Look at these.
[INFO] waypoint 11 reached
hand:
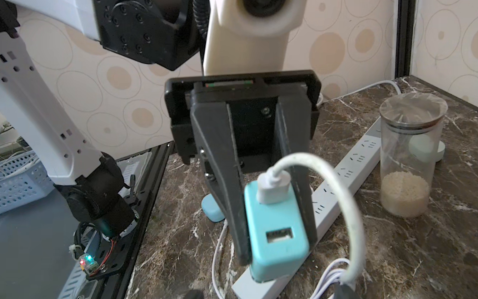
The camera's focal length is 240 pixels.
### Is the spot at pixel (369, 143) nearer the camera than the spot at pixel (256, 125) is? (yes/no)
no

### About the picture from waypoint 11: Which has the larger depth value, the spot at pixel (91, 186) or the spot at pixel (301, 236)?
the spot at pixel (91, 186)

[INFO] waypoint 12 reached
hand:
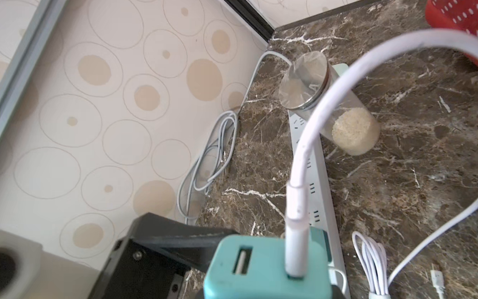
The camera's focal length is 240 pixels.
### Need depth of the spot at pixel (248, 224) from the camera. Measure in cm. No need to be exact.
49 centimetres

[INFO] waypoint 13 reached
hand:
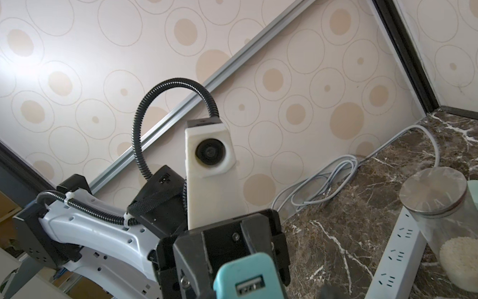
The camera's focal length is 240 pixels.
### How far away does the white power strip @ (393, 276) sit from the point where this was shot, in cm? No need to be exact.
33 centimetres

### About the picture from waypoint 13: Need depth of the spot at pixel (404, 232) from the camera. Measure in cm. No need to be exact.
37 centimetres

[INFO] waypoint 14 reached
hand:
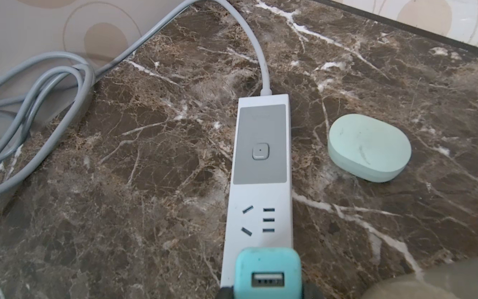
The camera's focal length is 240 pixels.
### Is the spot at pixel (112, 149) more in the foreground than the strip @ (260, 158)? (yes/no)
no

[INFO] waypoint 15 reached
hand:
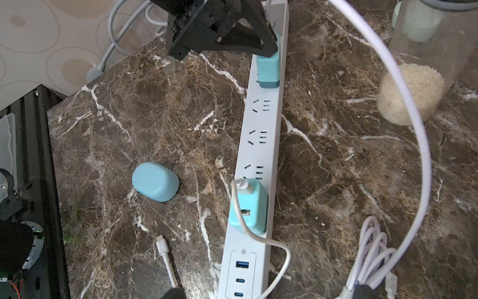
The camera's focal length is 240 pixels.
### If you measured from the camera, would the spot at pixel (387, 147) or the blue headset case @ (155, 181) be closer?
the spot at pixel (387, 147)

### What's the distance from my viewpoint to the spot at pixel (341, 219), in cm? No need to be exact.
24 centimetres

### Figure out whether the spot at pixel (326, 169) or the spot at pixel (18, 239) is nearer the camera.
the spot at pixel (326, 169)

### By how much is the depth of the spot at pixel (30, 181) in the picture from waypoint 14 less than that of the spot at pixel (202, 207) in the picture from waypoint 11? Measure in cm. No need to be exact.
19 centimetres

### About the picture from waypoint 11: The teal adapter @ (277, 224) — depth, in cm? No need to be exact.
11 centimetres

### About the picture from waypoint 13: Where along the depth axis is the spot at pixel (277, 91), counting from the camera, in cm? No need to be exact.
67 centimetres

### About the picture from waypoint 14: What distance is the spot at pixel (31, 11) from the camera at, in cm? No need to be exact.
31 centimetres

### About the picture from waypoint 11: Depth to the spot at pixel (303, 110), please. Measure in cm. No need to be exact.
14 centimetres

